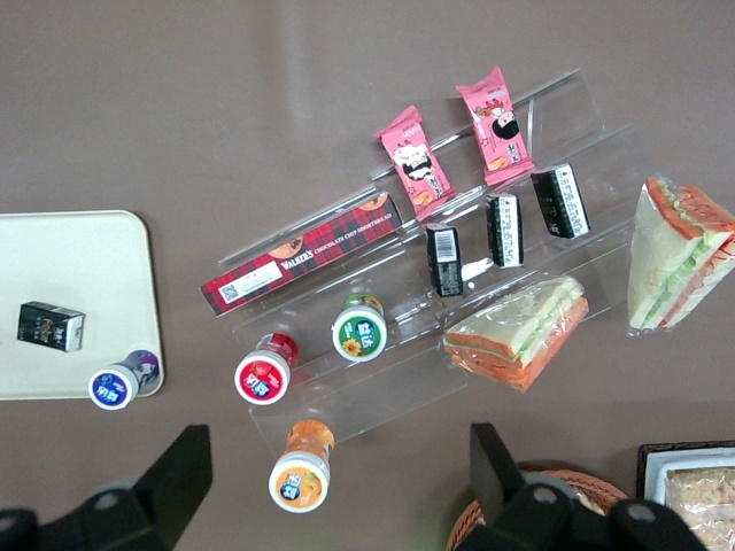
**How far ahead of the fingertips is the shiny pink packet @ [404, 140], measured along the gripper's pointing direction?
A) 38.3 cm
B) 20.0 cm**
A)

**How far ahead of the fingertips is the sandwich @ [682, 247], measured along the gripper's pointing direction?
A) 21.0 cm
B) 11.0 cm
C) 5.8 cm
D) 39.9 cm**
A)

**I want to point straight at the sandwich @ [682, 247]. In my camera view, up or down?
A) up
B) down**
A)

